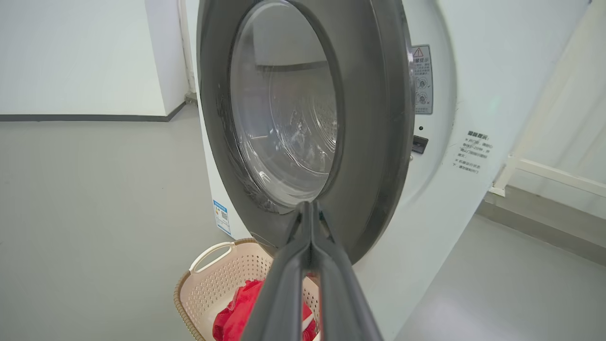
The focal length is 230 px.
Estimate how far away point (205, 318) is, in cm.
48.3
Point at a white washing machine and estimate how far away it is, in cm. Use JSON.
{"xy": [367, 100], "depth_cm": 19.2}
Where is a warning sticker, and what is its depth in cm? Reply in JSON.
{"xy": [422, 55], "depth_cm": 26.8}
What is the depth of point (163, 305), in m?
0.528
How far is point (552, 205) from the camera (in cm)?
91.7
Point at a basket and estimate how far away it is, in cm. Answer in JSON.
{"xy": [209, 284], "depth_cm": 50.8}
